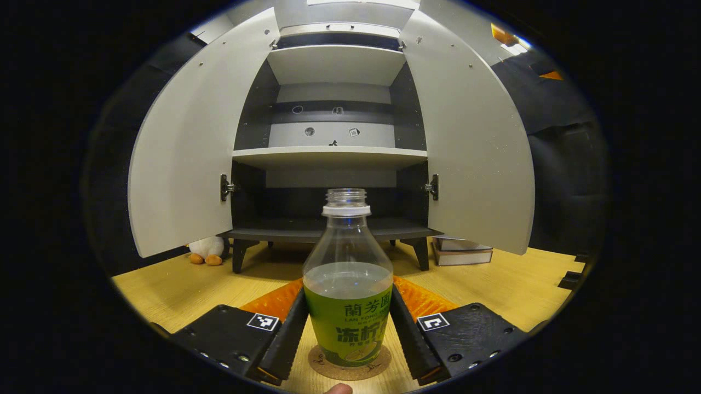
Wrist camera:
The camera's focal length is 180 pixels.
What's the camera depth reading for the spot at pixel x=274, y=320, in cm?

6.4 cm

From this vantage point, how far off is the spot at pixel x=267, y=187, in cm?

55.2 cm

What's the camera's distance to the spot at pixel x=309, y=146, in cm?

32.3 cm

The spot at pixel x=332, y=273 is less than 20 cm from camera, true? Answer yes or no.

Yes

